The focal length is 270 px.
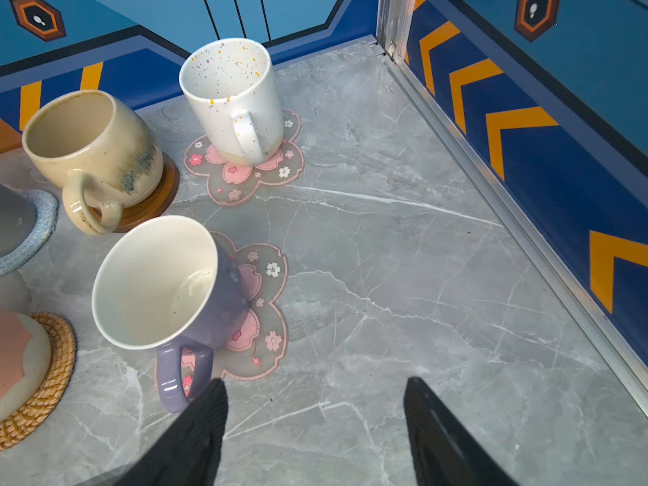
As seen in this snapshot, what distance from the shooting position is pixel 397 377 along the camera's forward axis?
22.9 centimetres

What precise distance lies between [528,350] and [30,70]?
2.068 feet

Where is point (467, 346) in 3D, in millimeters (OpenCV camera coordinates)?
(121, 81, 236)

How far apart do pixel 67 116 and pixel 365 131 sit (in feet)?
1.046

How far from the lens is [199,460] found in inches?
3.00

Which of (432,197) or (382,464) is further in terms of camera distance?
(432,197)

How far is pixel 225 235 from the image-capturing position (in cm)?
29.3

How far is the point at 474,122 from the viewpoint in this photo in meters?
0.366

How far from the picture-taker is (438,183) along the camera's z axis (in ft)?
0.998

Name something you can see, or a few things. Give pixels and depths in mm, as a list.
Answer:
- brown disc (163, 189): 309 mm
- rattan round (50, 379): 239 mm
- lavender mug (163, 286): 246 mm
- pale-blue spiral (41, 229): 305 mm
- flower mat (268, 294): 263 mm
- pink-flower mat (246, 177): 321 mm

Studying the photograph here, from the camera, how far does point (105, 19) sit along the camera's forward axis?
325 millimetres

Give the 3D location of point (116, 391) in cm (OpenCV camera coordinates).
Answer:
(-18.3, 12.2, 23.7)

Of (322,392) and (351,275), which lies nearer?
(322,392)

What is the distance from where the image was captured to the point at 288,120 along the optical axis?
355mm

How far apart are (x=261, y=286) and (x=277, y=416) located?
4.11 inches

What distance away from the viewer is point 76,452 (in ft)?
0.722

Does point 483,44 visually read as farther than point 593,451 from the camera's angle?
Yes

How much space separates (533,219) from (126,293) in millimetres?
422
